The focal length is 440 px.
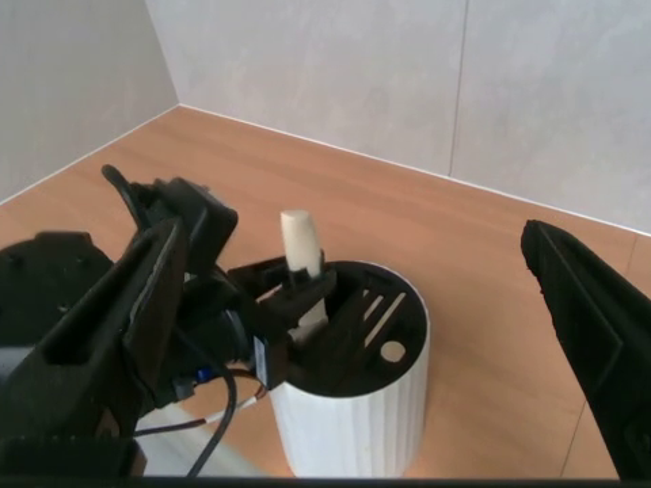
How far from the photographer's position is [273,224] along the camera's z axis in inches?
31.06

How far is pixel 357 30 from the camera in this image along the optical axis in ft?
2.49

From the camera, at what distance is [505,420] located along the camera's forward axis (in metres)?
0.50

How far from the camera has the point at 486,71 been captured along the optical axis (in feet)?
2.20

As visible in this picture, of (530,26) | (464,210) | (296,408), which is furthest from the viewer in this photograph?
(464,210)

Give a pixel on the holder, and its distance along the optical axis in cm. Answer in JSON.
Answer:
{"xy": [356, 420], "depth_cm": 34.7}

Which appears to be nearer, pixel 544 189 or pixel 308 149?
pixel 544 189

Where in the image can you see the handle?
(300,244)

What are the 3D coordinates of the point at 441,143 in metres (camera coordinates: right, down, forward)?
(0.209, -0.183, 0.798)

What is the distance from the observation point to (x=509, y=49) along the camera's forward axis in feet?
2.07

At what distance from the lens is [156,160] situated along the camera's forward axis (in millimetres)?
1039

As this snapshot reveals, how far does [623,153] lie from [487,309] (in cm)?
29.7

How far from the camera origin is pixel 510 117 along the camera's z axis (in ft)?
2.27

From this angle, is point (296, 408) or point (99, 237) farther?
point (99, 237)

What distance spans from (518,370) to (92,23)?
1.06 meters

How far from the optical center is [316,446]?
14.73 inches

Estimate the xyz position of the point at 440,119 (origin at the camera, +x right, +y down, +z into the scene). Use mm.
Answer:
(199, -217, 770)

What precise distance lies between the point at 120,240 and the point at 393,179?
1.742 feet

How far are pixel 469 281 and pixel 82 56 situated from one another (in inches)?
36.49
